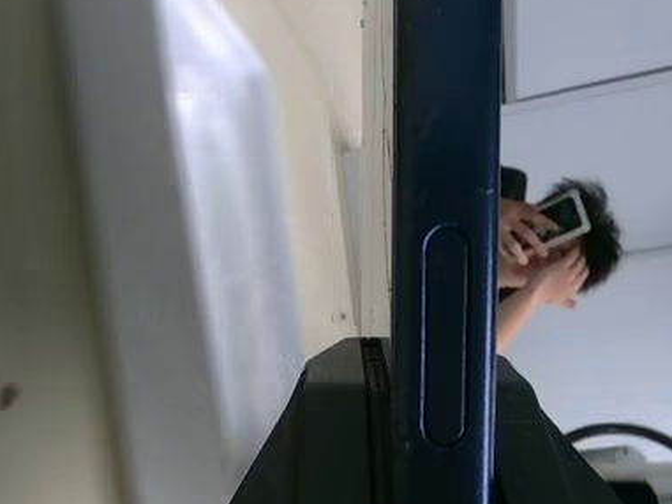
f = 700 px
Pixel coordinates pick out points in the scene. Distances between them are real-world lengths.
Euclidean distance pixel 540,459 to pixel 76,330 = 0.111 meters
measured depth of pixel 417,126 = 0.063 meters
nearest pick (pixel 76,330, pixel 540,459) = pixel 540,459
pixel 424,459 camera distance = 0.060 meters
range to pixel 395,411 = 0.062 meters
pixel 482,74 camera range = 0.063 meters
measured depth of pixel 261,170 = 0.279 meters
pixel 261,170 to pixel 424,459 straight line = 0.227 meters
